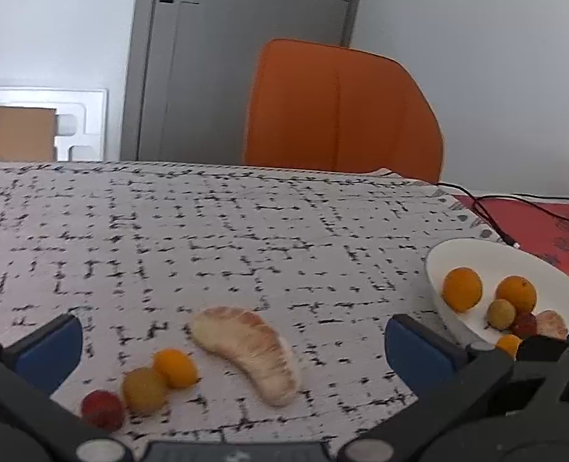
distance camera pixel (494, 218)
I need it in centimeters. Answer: 65.3
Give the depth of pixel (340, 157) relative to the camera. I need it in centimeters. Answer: 95.0
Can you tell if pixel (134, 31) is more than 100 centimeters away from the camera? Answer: yes
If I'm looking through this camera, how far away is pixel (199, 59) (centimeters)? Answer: 165.6
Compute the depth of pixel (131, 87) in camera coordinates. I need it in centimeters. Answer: 161.2
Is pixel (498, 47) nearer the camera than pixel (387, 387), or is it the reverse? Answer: pixel (387, 387)
